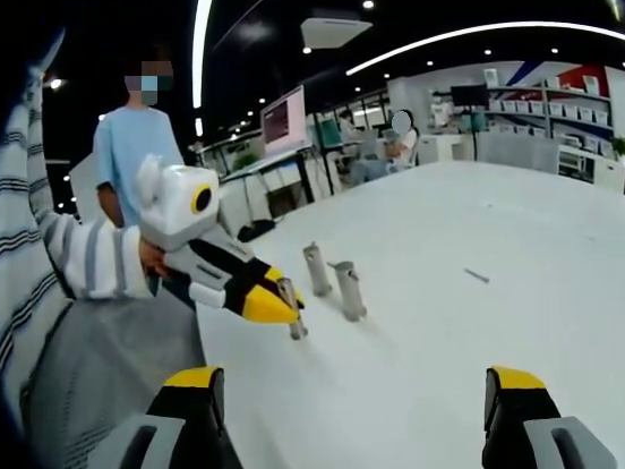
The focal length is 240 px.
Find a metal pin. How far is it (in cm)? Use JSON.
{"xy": [314, 257], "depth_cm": 28.2}
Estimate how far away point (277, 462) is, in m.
0.130
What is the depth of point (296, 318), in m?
0.200
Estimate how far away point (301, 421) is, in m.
0.162
